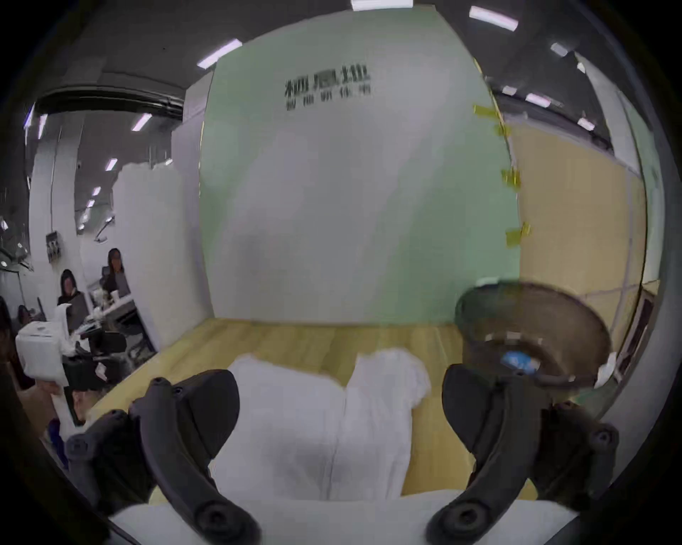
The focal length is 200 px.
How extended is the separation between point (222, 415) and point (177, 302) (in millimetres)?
808

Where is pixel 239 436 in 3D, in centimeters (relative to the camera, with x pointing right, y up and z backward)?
(-19.2, -30.9, -26.7)

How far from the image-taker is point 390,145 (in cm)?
49.8

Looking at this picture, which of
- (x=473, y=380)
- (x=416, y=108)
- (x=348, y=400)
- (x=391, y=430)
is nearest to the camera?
(x=473, y=380)

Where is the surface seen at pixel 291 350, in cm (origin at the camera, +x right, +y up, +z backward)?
(-14.2, -22.2, -53.9)

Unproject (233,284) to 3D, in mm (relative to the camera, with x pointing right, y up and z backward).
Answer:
(-403, -43, -690)

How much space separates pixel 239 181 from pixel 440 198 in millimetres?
657

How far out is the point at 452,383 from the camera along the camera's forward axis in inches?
3.12

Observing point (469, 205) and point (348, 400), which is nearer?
point (348, 400)

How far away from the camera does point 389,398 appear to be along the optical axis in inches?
13.92

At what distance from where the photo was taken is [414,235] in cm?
53.5

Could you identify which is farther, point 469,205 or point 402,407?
point 469,205

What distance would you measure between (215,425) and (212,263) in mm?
788

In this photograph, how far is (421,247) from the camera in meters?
0.537

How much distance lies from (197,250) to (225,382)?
2.813 feet

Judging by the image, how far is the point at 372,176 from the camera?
0.527 m

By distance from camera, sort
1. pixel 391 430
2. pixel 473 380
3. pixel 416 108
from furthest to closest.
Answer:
1. pixel 416 108
2. pixel 391 430
3. pixel 473 380

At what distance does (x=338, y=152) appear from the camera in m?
0.533

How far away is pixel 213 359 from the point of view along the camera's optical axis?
19.64 inches

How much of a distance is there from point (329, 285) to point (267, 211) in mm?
312

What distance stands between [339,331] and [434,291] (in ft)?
1.030

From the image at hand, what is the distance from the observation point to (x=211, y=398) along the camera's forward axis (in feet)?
0.203

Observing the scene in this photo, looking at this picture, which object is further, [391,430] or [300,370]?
[300,370]
